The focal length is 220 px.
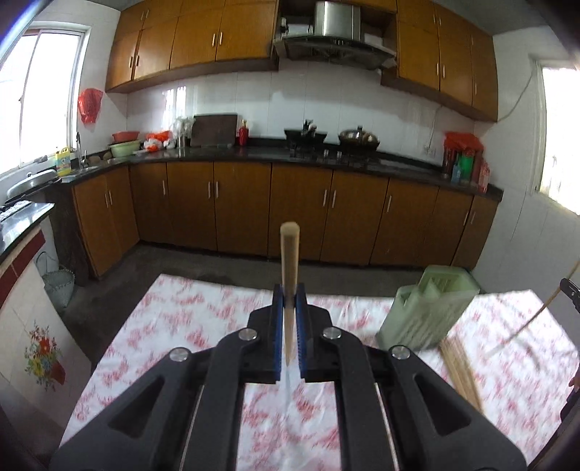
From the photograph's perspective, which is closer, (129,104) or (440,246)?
(440,246)

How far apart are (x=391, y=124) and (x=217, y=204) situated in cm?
159.2

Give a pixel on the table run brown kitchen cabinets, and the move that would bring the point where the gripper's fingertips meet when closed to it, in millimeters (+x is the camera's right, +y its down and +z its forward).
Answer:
[301, 214], offset (83, -179, 1314)

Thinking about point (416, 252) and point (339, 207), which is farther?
point (416, 252)

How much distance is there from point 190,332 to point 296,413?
0.213m

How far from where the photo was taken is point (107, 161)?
53.24 inches

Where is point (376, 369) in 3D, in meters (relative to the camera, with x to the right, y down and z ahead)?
(0.031, 0.048, 0.065)

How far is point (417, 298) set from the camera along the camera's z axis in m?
0.242

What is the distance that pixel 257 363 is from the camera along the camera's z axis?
67mm

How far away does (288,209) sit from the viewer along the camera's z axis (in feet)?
4.709

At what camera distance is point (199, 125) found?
167.0 cm

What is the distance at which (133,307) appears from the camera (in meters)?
1.048

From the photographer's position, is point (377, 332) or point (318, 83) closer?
point (377, 332)

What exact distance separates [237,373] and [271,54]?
5.690 ft

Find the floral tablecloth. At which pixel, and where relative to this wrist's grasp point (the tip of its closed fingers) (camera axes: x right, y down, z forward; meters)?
(174, 319), offset (-0.204, 0.113, 0.210)

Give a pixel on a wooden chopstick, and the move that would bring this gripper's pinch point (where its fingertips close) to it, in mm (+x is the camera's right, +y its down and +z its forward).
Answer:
[289,250], offset (1, -29, -38)

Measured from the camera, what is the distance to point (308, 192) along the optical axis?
1.379m

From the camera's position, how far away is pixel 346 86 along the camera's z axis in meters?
1.517

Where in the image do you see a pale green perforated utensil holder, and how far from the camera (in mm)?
[431,312], 252 mm

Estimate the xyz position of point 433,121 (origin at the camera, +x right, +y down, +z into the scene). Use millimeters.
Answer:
(1340, -1072, 1543)

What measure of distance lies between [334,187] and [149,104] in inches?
78.48
